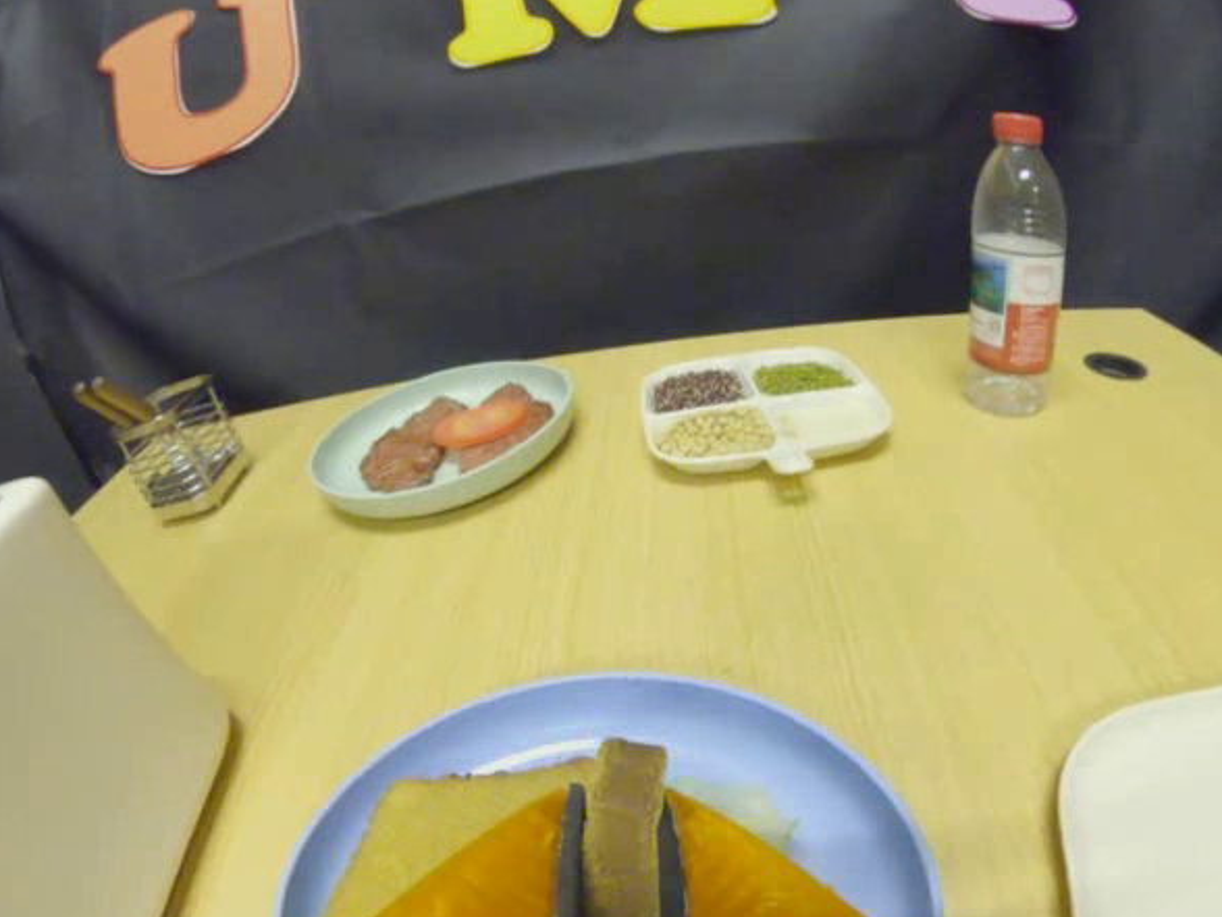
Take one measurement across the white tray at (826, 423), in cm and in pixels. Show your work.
Physical size ~ 16.4 cm
Opposite edges: (645, 429), (886, 399)
Size in pixels = sqrt((886 - 645)**2 + (429 - 399)**2) = 243 px
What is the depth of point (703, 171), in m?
0.623
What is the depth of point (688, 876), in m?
0.101
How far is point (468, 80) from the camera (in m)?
0.552
